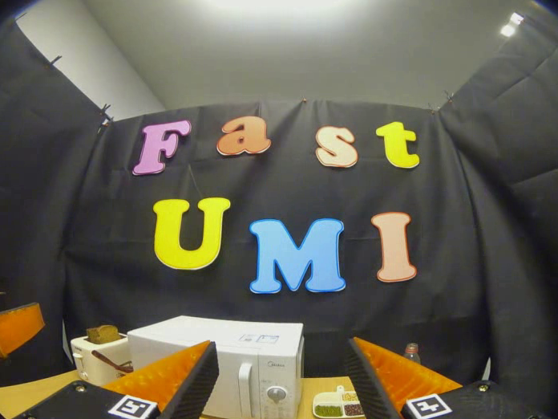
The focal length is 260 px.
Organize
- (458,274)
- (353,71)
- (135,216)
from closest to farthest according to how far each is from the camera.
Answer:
(458,274) < (135,216) < (353,71)

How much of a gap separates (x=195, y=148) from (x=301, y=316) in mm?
913

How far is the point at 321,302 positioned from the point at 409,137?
0.915m

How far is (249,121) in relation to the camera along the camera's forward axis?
1140mm

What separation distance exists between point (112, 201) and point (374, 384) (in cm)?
124.2

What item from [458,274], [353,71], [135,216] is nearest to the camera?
[458,274]

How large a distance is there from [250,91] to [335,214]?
2.003 meters

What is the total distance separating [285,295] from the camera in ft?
2.760

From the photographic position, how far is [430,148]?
3.314ft

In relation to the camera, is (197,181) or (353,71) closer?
(197,181)

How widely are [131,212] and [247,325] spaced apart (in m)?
0.746

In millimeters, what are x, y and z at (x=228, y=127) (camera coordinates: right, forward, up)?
(-231, 1133, 438)

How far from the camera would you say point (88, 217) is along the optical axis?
3.228 feet

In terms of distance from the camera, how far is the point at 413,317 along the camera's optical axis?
2.461 feet

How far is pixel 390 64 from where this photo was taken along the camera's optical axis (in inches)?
70.71

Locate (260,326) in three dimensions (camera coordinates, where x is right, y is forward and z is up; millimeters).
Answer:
(-50, 627, -355)

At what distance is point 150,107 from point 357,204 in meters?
2.299

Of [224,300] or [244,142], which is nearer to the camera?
[224,300]

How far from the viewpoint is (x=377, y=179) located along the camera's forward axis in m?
0.982

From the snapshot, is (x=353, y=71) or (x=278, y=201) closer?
(x=278, y=201)

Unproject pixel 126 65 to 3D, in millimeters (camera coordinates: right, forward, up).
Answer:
(-1438, 1769, 1619)

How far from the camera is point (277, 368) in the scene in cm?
40.1

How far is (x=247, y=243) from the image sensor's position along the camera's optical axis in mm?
921
